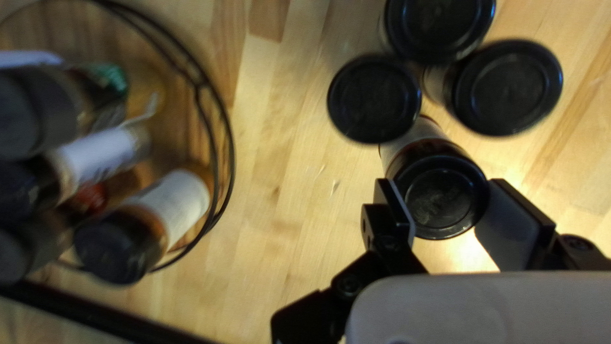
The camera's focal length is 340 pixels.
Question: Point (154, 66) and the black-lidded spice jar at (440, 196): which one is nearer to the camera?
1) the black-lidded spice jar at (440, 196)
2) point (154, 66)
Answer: 1

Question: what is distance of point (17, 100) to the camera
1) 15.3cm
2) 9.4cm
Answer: 1

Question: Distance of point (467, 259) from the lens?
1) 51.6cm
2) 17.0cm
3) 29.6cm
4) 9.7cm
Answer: 3

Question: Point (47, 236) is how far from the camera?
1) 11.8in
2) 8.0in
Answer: 2

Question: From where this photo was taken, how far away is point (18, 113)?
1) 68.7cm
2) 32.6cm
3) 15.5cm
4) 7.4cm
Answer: 3

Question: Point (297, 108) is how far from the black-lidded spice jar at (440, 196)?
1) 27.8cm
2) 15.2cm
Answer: 2

